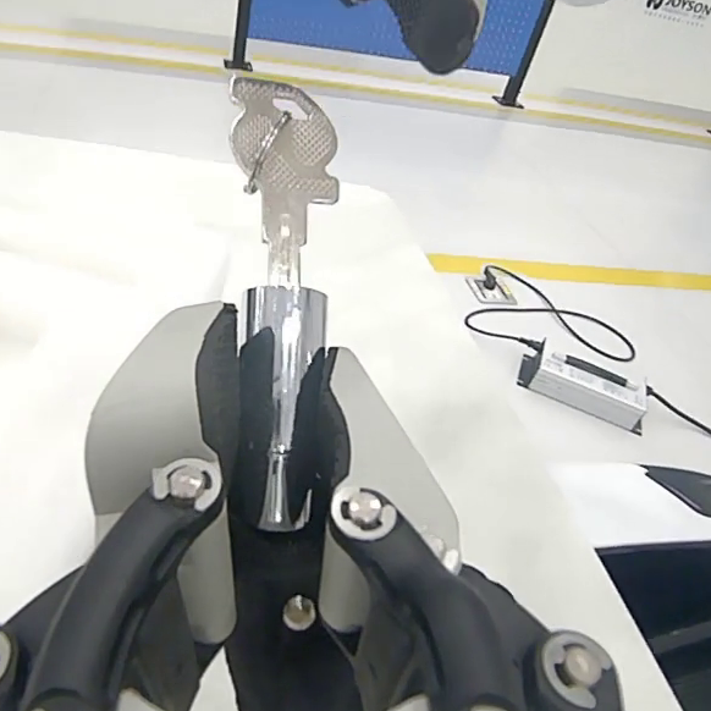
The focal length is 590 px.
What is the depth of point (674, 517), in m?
0.66
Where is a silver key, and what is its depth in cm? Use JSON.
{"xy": [287, 150], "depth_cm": 13.1}
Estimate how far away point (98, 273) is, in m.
0.37
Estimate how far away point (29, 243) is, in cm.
37.4
